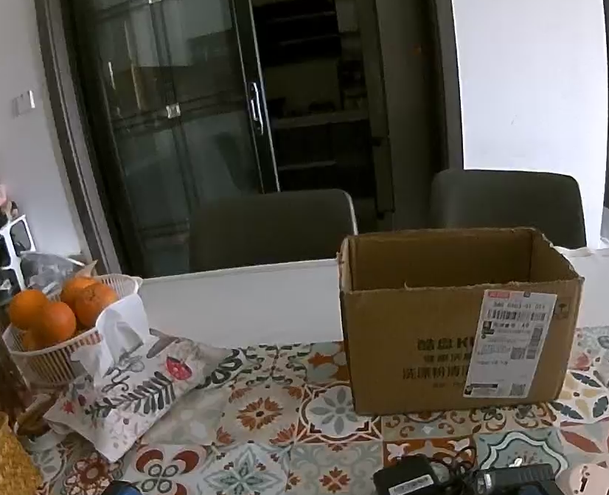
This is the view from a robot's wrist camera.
- Report the depth value at the point at x=235, y=57. Round it.
- 165 cm from the camera.
- Report the depth value at the point at x=19, y=397. Round it.
- 53 cm from the camera.
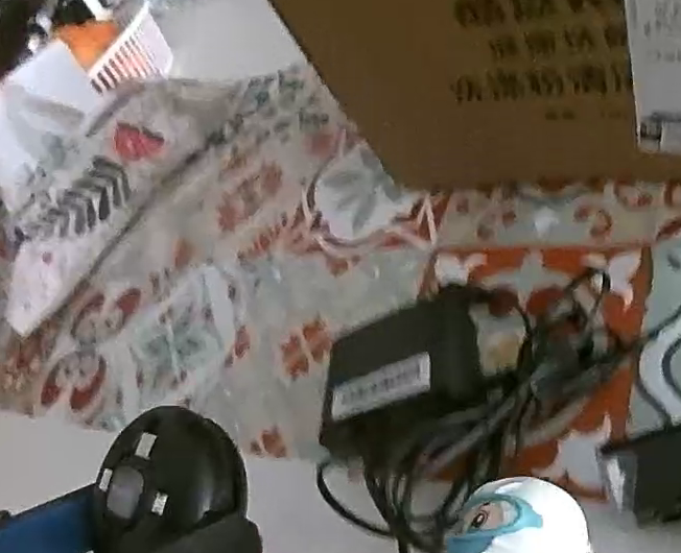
- Report the depth value at the point at x=197, y=90. Round it.
- 45 cm from the camera.
- Report the depth value at the point at x=59, y=459. Round it.
- 34 cm from the camera.
